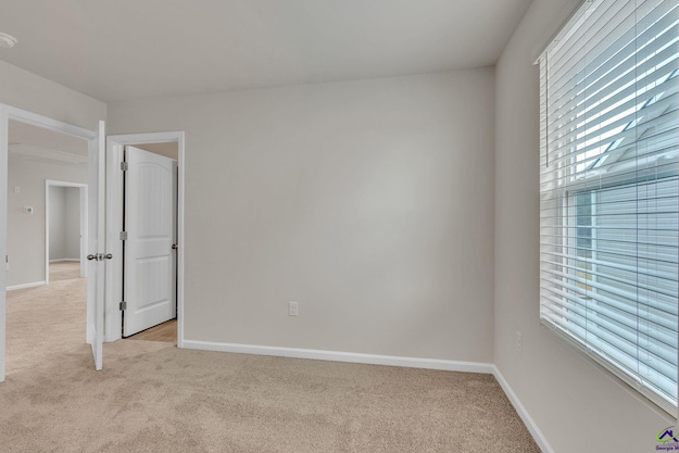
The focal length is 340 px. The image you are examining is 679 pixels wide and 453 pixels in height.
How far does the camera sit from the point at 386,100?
9.26ft

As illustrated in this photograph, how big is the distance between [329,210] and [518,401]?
1.88m

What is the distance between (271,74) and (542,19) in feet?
6.25

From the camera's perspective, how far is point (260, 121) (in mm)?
3070

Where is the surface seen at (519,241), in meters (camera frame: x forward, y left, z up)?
(2.08, -1.10, -0.09)

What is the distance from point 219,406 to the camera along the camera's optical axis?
2156 mm

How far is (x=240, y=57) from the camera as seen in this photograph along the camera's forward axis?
2489mm

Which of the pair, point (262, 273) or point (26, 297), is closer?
point (262, 273)

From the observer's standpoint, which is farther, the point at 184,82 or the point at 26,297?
the point at 26,297

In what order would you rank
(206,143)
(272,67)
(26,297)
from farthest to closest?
(26,297)
(206,143)
(272,67)

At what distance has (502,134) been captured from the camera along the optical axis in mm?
2428

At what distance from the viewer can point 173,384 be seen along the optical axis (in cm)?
247

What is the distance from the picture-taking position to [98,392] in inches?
92.0

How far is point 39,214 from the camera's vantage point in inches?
254

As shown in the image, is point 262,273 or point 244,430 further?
point 262,273

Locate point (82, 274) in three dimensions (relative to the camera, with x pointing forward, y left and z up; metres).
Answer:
(7.40, 5.54, -1.03)

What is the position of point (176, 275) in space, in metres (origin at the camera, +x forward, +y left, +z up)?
(4.19, 1.99, -0.60)

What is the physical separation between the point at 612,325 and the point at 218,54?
2717 millimetres

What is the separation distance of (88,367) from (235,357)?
3.69ft

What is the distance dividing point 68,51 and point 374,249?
2634 millimetres

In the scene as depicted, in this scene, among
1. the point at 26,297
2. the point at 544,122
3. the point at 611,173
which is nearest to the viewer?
the point at 611,173

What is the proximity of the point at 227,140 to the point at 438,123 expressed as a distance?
186 cm

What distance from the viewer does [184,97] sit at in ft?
10.6
